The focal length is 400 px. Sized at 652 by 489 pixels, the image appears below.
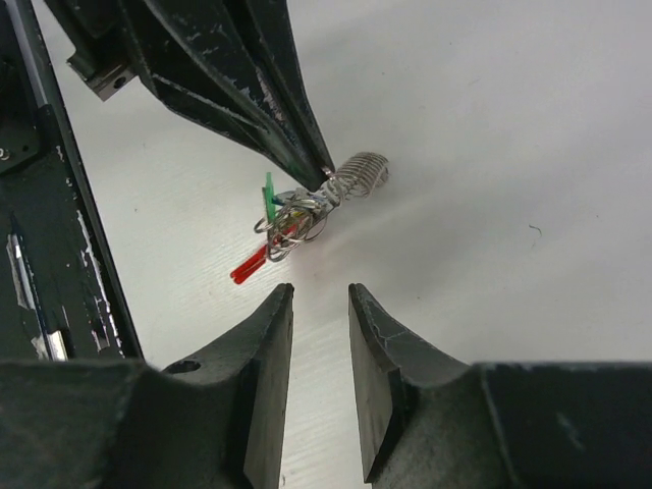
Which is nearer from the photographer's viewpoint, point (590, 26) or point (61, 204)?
point (590, 26)

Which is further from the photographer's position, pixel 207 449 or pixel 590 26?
pixel 590 26

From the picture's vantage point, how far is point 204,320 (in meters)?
0.306

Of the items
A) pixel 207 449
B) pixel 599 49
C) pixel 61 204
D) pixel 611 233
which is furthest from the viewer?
pixel 61 204

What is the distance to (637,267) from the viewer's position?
0.856 ft

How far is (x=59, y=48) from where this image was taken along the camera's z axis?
380 millimetres

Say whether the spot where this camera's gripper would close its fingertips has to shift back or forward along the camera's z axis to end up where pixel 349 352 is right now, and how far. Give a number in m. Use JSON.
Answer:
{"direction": "forward", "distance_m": 0.133}

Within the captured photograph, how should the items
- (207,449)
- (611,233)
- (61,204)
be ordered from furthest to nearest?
1. (61,204)
2. (611,233)
3. (207,449)

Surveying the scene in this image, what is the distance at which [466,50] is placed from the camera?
0.310 metres

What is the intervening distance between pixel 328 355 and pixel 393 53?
0.242 metres

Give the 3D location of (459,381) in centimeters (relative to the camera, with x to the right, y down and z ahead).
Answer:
(1.4, 1.4, 4.1)

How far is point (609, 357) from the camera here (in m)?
0.254

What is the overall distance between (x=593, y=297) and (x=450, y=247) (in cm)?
9.8

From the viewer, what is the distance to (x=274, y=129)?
0.147 m

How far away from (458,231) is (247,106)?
0.195 metres

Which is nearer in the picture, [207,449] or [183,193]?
[207,449]

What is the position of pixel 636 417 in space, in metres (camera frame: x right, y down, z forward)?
(0.025, 0.014, 0.032)

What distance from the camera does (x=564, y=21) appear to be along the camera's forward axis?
0.301 meters

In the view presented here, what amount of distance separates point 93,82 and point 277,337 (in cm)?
12.8

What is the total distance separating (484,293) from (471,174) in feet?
0.286

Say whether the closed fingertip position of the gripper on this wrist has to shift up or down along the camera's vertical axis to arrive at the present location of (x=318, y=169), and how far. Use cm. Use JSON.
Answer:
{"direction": "up", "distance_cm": 4.9}

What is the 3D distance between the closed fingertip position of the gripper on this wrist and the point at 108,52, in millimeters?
122

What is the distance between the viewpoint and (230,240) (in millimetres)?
314

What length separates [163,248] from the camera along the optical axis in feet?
1.060

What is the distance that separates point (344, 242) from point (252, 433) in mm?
238

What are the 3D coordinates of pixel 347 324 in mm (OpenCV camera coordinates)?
(16, 57, 286)

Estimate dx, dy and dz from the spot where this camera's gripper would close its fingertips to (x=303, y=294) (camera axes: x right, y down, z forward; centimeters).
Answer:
(-1.5, 2.0, 14.6)
